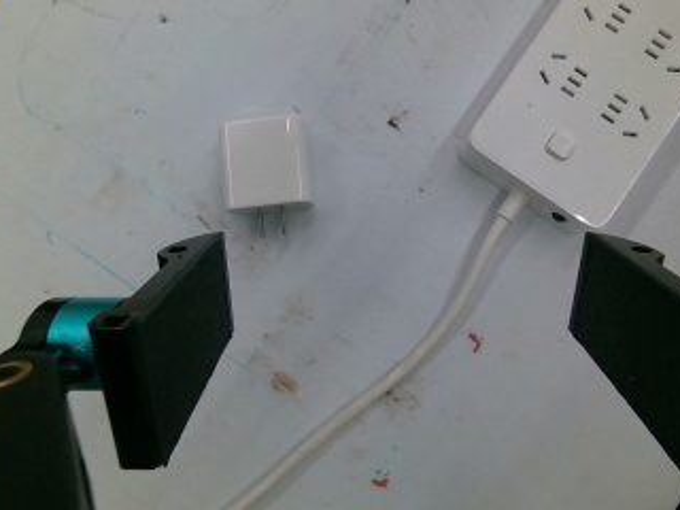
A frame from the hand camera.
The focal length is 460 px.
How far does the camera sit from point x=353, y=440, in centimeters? Roughly 26 centimeters from the viewpoint.
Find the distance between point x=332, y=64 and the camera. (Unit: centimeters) Estimated at 28 centimeters.
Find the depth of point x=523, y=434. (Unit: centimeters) Close to 26 centimeters.
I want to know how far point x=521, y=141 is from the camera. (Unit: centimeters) About 24 centimeters.
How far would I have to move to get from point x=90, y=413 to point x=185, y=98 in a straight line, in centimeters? Approximately 20 centimeters.
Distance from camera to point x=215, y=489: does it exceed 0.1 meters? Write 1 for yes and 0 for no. 1
